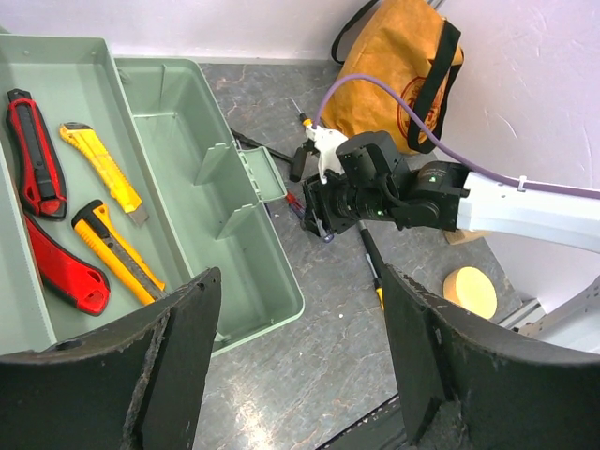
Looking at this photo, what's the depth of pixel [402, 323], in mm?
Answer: About 115 mm
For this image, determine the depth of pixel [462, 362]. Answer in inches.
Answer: About 2.9 in
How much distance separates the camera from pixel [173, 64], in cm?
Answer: About 56.0 cm
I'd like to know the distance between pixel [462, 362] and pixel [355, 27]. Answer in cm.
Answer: About 90.9 cm
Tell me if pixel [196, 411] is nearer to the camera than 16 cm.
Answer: Yep
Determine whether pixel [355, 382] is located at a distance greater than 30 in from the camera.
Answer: Nope
